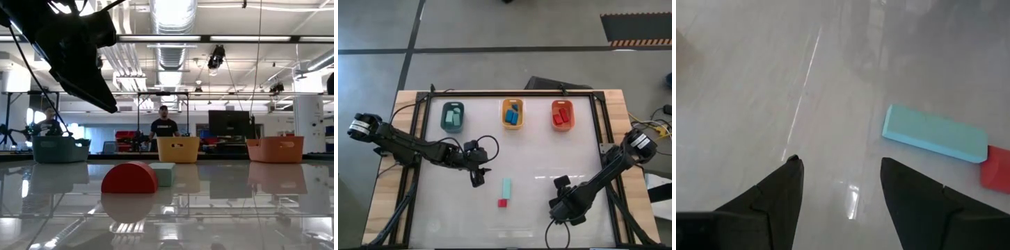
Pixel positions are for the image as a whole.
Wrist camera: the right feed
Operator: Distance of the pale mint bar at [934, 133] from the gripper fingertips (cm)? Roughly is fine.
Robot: The fingertips are 13 centimetres from the pale mint bar at [934, 133].
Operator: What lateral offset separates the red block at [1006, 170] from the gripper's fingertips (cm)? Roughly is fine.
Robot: 14 centimetres right or so.
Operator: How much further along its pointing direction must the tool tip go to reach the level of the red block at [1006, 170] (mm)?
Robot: Approximately 66 millimetres.
